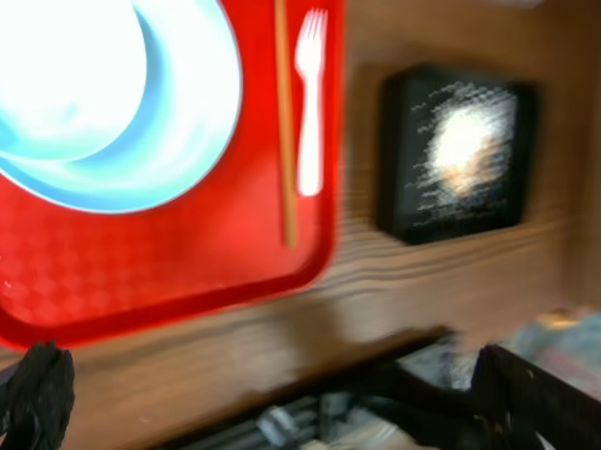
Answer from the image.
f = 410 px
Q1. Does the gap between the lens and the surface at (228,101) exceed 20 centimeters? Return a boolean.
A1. true

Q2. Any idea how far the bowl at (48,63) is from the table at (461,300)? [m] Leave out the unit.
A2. 0.551

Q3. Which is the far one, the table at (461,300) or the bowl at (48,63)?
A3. table

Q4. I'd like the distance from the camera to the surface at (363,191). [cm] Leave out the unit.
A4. 43.5

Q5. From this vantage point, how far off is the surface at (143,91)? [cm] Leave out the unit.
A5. 28.4

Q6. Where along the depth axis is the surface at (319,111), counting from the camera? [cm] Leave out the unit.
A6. 37.6

